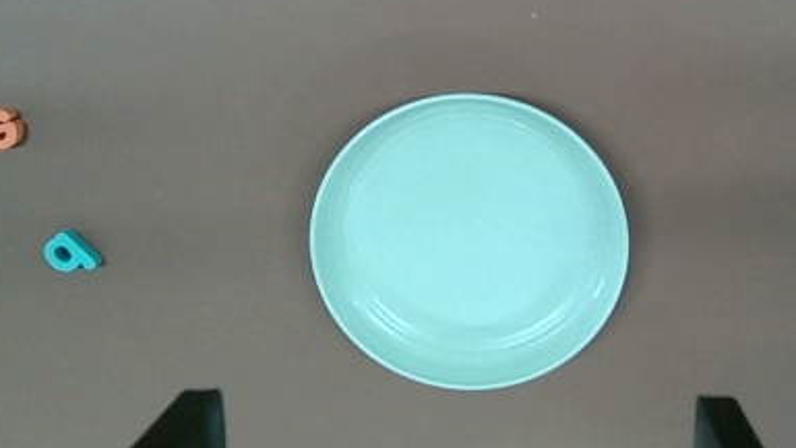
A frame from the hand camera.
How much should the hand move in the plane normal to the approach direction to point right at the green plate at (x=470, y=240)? Move the gripper 18 millimetres left and 57 millimetres down.
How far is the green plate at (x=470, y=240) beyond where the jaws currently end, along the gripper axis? 351 millimetres along the approach axis.
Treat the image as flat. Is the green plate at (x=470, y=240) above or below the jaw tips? In the image, the green plate at (x=470, y=240) is above the jaw tips.
